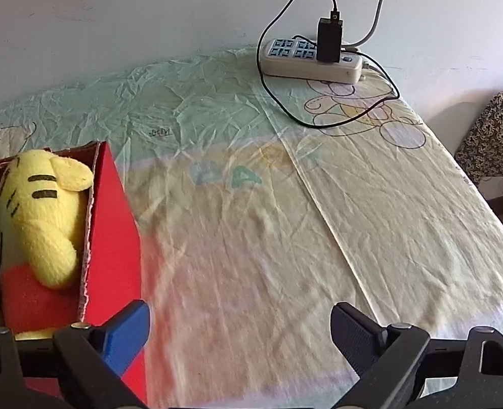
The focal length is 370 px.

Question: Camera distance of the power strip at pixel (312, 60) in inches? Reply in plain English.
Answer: 22.3 in, roughly.

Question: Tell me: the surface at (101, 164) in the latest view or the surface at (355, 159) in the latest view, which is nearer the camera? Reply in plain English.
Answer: The surface at (101, 164) in the latest view.

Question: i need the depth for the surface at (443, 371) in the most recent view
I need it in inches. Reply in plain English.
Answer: I'd say 3.3 in.

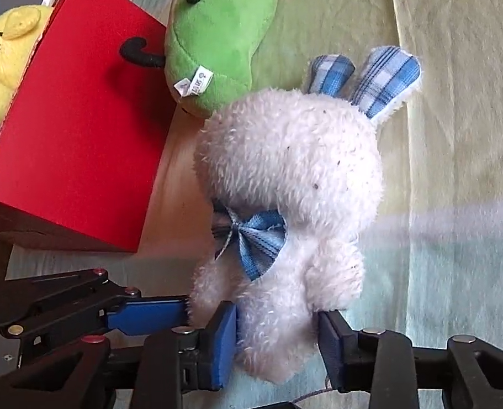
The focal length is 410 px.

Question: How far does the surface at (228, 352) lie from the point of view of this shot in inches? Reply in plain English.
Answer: The depth is 4.5 in.

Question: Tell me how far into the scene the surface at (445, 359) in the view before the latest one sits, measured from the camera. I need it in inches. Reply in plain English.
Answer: Its depth is about 3.2 in.

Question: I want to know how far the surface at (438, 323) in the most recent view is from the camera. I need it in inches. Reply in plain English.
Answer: I'd say 5.5 in.

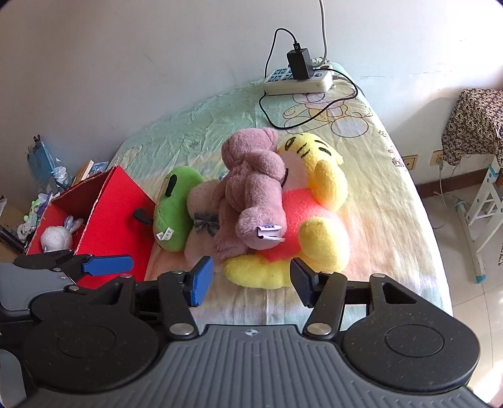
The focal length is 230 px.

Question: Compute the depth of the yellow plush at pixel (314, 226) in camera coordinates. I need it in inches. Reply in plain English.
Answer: I'd say 6.5 in.

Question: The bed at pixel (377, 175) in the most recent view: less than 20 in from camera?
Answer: yes

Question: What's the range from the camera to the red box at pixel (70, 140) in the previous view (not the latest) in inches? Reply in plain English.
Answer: 10.3 in, roughly.

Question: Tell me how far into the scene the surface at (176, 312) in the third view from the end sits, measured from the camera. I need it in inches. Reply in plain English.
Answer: The surface at (176, 312) in the third view from the end sits about 12.5 in away.

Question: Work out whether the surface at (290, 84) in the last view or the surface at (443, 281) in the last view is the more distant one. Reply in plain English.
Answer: Probably the surface at (290, 84) in the last view.

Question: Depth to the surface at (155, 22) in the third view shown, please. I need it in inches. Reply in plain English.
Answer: 17.8 in.

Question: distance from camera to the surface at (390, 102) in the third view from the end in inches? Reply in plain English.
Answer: 21.1 in or so.

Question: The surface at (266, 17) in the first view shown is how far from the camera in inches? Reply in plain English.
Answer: Maybe 25.4 in.

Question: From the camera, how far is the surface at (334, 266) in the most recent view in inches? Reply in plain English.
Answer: Maybe 7.0 in.

